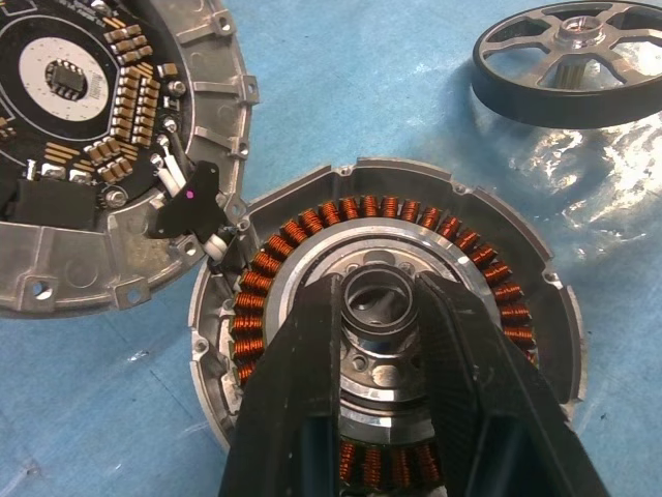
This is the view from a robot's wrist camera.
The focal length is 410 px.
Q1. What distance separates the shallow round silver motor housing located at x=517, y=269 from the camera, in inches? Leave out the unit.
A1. 4.4

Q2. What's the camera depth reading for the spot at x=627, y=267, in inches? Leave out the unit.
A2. 5.9

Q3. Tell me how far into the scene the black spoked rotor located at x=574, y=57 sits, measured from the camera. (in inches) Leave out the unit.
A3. 6.4

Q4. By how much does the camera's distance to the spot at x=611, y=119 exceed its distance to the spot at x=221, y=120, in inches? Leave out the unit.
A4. 1.8

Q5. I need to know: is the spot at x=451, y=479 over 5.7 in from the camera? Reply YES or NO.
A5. NO

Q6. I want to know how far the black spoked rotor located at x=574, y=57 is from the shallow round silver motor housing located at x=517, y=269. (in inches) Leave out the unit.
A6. 4.2

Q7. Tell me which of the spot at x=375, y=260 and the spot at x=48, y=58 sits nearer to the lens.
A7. spot at x=48, y=58

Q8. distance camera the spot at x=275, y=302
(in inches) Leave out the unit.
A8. 4.1

